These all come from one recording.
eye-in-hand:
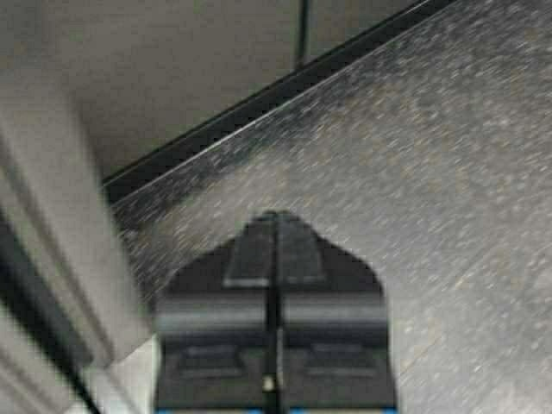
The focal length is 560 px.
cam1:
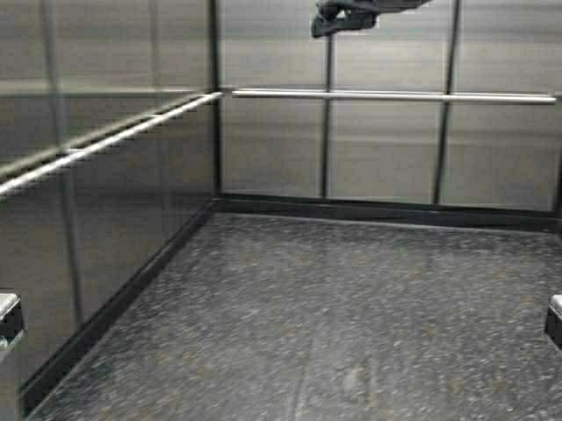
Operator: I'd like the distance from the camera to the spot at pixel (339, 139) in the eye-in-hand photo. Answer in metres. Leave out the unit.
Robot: 1.336
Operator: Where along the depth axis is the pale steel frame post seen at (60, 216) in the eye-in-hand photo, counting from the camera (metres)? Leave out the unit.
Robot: 0.708
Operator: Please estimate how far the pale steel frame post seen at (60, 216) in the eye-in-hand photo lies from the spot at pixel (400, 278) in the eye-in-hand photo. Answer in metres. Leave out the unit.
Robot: 0.695
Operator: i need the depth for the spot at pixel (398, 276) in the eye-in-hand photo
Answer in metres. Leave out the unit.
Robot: 1.149
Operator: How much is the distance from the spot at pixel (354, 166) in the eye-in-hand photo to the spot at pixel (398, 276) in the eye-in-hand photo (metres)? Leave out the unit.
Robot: 0.286
